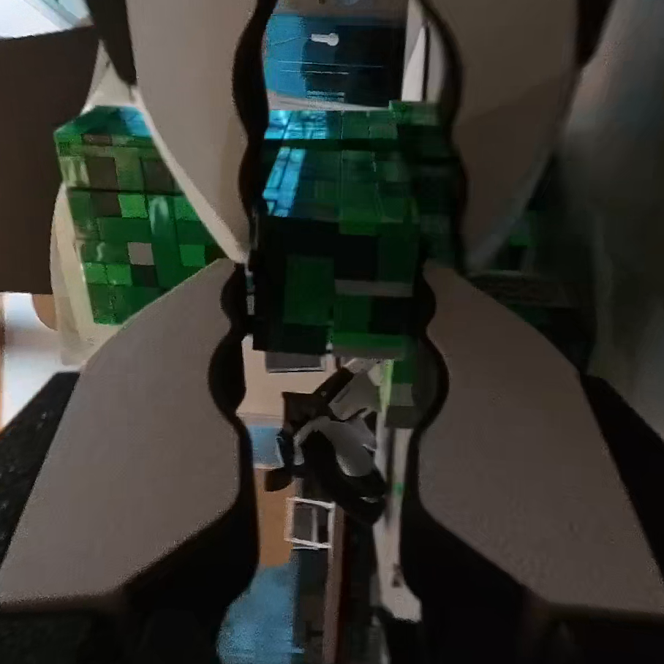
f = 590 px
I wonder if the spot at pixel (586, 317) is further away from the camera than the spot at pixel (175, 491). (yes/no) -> yes
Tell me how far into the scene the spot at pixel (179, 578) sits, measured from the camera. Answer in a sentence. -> The distance from the camera to the spot at pixel (179, 578) is 68 millimetres.
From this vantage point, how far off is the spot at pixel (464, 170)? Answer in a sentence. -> The distance from the camera to the spot at pixel (464, 170) comes out to 123 millimetres.
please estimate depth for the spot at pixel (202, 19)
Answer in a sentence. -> Measured from the camera, the spot at pixel (202, 19) is 108 millimetres away.
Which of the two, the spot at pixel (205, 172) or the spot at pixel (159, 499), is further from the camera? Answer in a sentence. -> In this photo, of the spot at pixel (205, 172) and the spot at pixel (159, 499), the more distant one is the spot at pixel (205, 172).
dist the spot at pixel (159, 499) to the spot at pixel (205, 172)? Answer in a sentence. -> The straight-line distance between the spot at pixel (159, 499) and the spot at pixel (205, 172) is 79 millimetres.
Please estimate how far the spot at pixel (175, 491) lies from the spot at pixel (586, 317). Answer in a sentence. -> distance from the spot at pixel (175, 491) to the spot at pixel (586, 317) is roughly 117 millimetres
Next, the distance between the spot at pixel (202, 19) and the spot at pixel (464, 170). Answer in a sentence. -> Taking depth into account, the spot at pixel (202, 19) and the spot at pixel (464, 170) are 60 millimetres apart.
